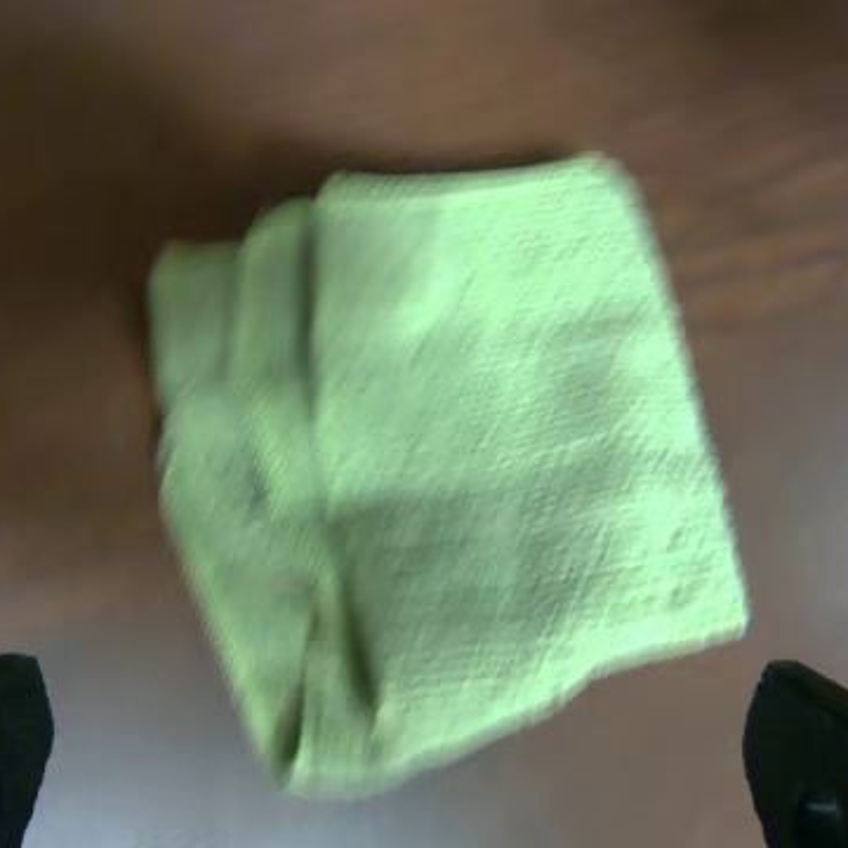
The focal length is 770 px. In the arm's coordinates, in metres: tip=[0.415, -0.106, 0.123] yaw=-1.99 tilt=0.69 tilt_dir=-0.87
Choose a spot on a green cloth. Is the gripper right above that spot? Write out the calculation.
Green cloth: at (444, 491)
Going straight down, the gripper lands at: (234, 609)
Offset right in the picture ≈ 0.056 m
Offset up in the picture ≈ 0.032 m
Picture right, in the arm's axes = (cos(yaw), sin(yaw)) = (cos(-1.99), sin(-1.99)) = (-0.407, -0.913)
Picture up, in the arm's axes = (-sin(yaw), cos(yaw)) = (0.913, -0.407)
Move = offset right · picture right + offset up · picture up = 0.056 · (-0.407, -0.913) + 0.032 · (0.913, -0.407) = (0.006, -0.064) m
Target = tip + move = (0.415, -0.106) + (0.006, -0.064) = (0.421, -0.170) m
Length of the move = √(0.006² + (-0.064)²) = 0.064 m
Lined up (within 0.02 m)? 0.064 ≥ 0.02, so no
